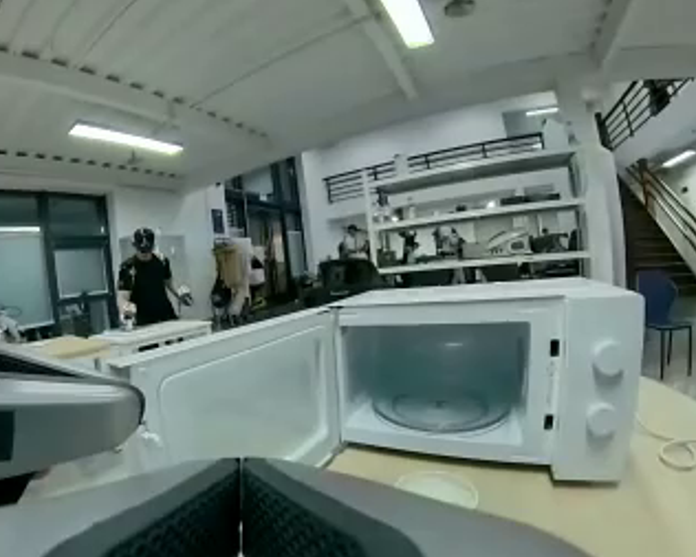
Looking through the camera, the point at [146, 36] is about 1.8 meters away.
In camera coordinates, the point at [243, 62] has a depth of 2.5 meters.
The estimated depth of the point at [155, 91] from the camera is 2.5 meters.
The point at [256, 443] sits 0.4 meters from the camera.
